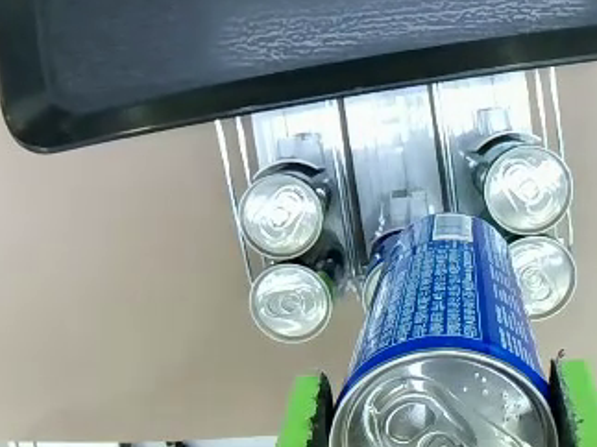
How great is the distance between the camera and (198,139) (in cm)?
53.2

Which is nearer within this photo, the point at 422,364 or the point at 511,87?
the point at 422,364

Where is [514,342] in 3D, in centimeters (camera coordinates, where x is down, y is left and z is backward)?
(2.6, -4.6, -13.7)

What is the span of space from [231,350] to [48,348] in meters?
0.179

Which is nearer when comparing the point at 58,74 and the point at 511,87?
the point at 58,74

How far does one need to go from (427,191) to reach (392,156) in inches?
1.50

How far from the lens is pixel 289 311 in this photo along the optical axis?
413 millimetres

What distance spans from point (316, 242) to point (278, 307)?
4.7cm

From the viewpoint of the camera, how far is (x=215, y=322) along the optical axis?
0.559m

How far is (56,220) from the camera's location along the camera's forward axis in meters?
0.564

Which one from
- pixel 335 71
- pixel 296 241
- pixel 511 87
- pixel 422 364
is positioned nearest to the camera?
pixel 422 364

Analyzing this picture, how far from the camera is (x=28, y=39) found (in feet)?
1.170

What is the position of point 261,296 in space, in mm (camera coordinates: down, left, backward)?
(45, 23, -416)

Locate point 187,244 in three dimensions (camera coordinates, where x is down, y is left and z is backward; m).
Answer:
(0.017, 0.092, -0.549)

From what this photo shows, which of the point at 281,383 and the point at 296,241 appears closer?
the point at 296,241

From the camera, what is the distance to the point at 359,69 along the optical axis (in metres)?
0.339

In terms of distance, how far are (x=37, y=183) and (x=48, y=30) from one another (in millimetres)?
230

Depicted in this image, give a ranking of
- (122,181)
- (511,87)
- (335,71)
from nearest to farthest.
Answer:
(335,71) < (511,87) < (122,181)

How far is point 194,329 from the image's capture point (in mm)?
563

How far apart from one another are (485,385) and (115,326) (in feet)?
1.617

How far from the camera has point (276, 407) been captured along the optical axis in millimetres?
565

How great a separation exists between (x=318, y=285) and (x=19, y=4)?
0.804 ft

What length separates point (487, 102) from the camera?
489mm
